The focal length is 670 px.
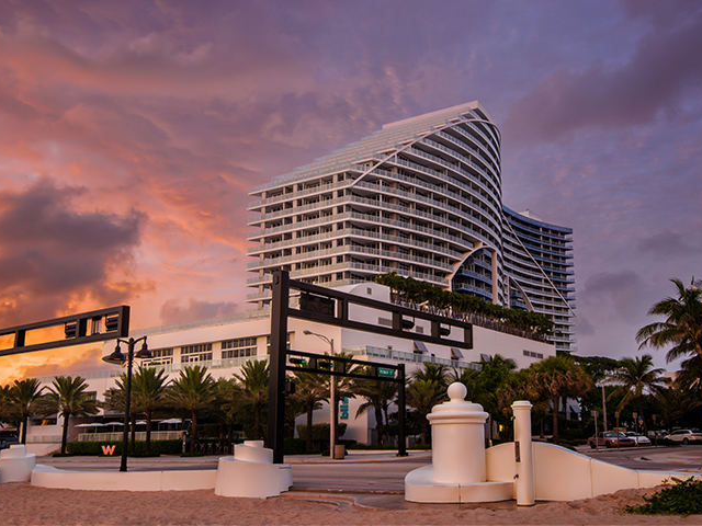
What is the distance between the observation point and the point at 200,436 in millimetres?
57541

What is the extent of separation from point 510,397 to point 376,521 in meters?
44.3

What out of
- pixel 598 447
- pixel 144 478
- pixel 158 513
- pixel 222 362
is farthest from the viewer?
pixel 222 362

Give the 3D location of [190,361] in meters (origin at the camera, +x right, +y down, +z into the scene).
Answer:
(-18.72, 11.45, 77.30)

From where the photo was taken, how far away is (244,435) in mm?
57280

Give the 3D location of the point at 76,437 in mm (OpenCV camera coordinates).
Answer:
(-27470, 17506, 66107)

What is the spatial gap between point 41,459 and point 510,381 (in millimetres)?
36903

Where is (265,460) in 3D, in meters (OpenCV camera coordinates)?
(-2.11, 4.92, 16.54)

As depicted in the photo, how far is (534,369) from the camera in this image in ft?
183

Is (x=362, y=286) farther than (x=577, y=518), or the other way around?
(x=362, y=286)

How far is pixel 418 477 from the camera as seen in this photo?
13641mm

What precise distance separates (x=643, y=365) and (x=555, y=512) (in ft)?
211

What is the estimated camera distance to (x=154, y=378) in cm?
4913

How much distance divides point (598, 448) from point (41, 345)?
128 ft

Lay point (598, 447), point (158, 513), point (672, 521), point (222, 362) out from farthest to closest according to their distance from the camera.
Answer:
point (222, 362)
point (598, 447)
point (158, 513)
point (672, 521)

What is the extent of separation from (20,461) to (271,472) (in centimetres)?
1157

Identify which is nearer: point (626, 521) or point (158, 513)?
point (626, 521)

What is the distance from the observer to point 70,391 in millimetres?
54358

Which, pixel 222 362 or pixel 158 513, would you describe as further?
pixel 222 362

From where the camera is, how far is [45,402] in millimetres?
54994

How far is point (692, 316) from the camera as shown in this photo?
36.2 m

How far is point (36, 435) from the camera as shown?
6497 cm

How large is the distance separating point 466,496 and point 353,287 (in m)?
60.0
